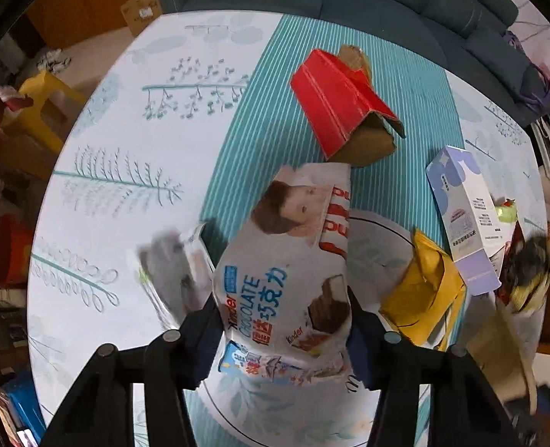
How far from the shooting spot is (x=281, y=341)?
0.091 meters

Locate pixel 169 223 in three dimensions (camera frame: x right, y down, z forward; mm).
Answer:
(-71, 0, 148)

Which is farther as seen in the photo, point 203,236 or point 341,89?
point 203,236

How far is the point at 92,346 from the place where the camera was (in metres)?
0.125

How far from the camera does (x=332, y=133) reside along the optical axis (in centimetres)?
14.0

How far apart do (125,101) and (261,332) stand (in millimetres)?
226

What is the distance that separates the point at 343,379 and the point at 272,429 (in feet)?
0.212

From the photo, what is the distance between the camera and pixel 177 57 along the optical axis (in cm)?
18.2

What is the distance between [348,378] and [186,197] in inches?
6.58

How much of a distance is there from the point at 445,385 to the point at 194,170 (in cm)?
18.0

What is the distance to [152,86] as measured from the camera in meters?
0.173

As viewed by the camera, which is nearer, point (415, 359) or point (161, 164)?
point (415, 359)

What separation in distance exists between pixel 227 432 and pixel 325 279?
0.471 feet

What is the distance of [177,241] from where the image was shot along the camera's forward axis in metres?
0.146

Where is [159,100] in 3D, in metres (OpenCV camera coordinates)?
(-0.101, -0.109, 0.169)

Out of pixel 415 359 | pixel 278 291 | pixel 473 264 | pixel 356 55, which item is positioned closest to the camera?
pixel 415 359

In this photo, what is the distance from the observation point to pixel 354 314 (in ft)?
0.292

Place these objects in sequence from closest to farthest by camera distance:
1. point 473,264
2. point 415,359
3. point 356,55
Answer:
point 415,359 → point 473,264 → point 356,55

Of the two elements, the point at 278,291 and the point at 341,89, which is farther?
the point at 341,89

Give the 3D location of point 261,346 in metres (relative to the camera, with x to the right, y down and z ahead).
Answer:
(-0.006, 0.055, 0.095)

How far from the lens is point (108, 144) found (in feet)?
0.522

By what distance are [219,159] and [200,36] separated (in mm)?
171

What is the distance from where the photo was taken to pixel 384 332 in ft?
0.250
